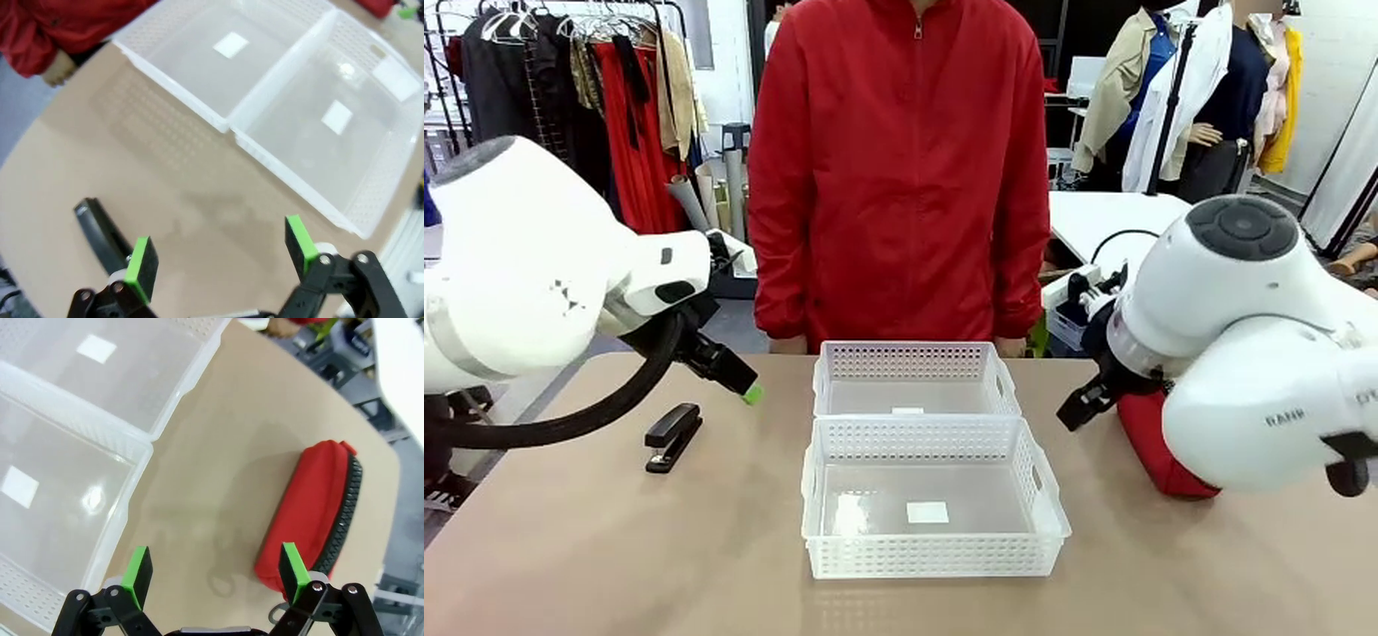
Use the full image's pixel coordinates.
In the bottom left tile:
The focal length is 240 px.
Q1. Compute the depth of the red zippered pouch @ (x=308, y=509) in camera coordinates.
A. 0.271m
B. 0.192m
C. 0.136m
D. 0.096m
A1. A.

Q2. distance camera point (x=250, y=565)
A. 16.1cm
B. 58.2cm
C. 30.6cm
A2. C.

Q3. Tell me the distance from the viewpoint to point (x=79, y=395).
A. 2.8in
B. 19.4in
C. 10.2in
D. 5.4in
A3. C.

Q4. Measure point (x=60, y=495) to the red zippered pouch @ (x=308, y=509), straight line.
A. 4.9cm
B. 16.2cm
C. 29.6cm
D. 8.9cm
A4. C.

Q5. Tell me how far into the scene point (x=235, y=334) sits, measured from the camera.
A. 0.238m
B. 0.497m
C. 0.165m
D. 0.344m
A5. D.

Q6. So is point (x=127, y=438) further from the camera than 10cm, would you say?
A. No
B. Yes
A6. B.

